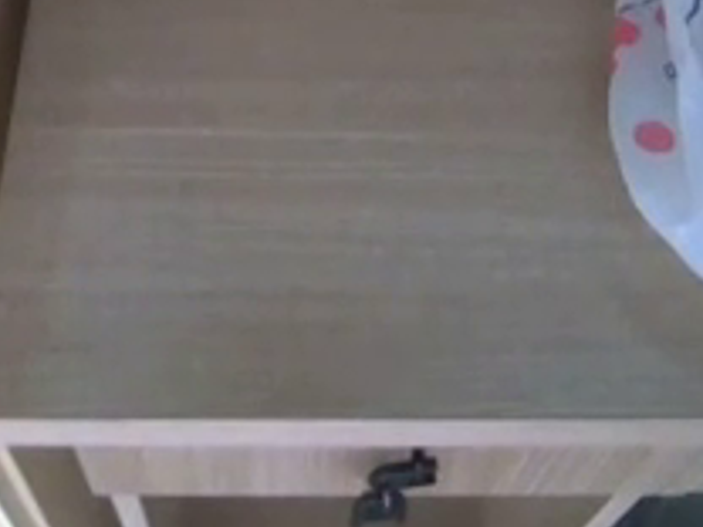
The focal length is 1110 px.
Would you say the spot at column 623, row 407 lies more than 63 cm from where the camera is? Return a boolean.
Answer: false
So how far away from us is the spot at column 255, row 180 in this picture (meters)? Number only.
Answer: 0.472
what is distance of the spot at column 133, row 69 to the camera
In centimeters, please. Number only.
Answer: 49.5
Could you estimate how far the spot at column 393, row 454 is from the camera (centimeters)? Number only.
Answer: 48.0
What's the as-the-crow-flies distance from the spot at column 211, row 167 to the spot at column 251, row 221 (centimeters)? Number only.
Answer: 3.1
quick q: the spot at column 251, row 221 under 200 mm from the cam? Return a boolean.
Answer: false
